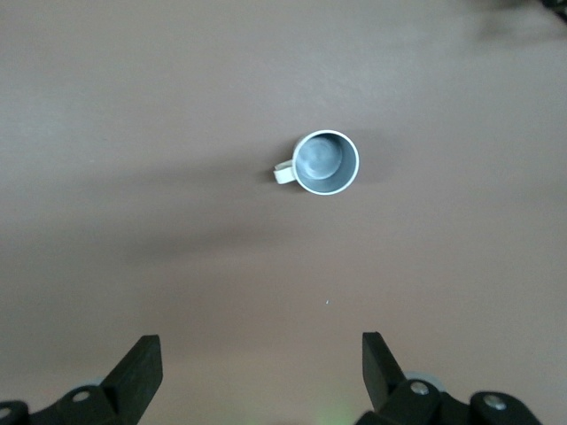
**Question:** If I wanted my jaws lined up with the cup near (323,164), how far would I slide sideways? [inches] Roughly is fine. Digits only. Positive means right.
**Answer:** 3

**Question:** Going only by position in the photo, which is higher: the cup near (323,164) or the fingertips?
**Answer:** The cup near (323,164)

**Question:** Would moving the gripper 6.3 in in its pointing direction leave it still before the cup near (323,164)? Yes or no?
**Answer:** Yes

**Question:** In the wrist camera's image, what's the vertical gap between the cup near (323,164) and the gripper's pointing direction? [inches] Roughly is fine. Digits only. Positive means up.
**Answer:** 4

